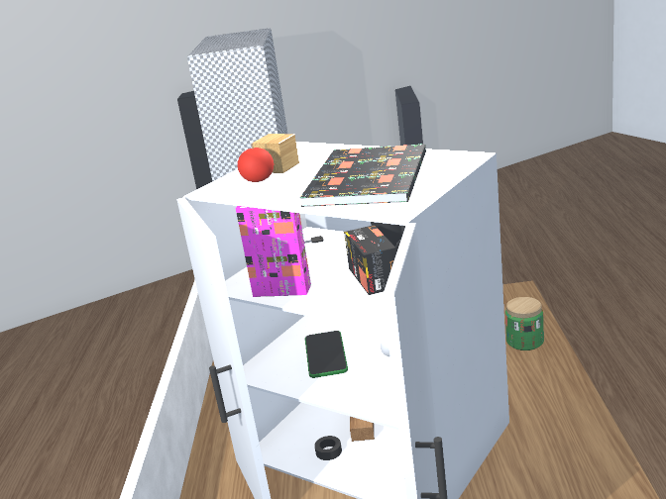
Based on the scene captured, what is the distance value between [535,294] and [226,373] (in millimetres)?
994

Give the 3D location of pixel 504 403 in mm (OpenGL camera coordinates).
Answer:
(339, -304, -1513)

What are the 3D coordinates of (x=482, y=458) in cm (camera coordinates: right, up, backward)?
(28.1, -39.4, -144.6)

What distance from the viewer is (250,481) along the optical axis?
143.3 cm

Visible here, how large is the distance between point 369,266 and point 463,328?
0.625ft

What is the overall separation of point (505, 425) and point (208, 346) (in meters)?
0.757

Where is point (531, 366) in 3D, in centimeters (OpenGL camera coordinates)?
(44.4, -26.3, -171.8)

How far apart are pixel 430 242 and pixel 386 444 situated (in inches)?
21.61

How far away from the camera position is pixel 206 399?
177.2cm

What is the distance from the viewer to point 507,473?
141.4 cm

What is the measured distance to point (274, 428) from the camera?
1.628m

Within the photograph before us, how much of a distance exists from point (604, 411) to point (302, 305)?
0.680 meters

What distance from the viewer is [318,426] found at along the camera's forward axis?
1614mm

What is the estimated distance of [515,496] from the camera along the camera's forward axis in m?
1.359

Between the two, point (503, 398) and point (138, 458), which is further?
point (503, 398)

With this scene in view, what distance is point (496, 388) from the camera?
4.797ft

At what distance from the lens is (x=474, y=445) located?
1404 mm

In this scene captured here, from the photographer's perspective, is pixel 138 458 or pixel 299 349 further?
pixel 299 349

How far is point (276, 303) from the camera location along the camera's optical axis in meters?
1.329

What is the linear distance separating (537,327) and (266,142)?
79.1 centimetres
